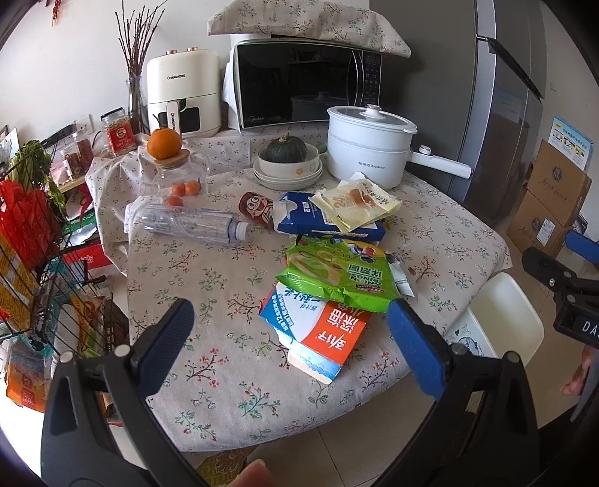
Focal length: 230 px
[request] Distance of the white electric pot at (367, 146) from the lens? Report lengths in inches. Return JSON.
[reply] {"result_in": 18.5}
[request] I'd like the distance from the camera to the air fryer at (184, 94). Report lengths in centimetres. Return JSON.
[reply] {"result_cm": 50.9}
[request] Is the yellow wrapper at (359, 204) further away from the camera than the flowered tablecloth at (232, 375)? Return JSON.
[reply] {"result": true}
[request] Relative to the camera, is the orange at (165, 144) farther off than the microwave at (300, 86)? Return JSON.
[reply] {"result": false}
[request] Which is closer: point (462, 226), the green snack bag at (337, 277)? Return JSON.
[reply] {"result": "green snack bag at (337, 277)"}
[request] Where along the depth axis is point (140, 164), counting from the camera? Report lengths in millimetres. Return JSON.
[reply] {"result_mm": 545}
